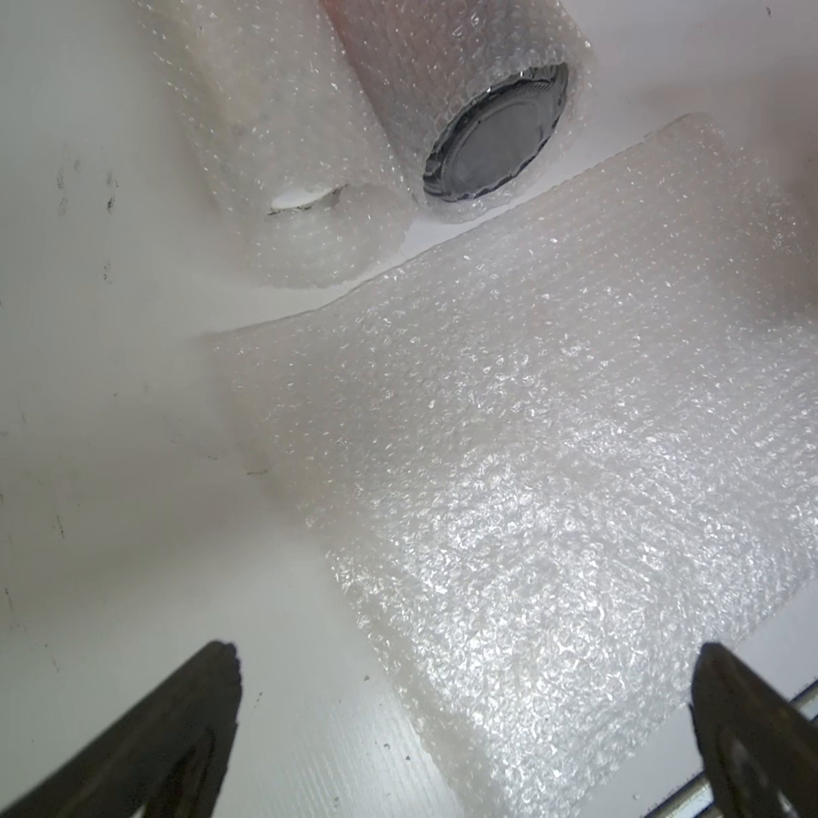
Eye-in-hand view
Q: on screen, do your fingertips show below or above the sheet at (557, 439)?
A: below
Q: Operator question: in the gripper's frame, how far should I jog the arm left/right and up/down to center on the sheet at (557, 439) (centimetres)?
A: right 5.8, down 5.9
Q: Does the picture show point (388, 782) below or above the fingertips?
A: below
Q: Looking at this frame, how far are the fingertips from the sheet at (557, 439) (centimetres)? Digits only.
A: 20.3
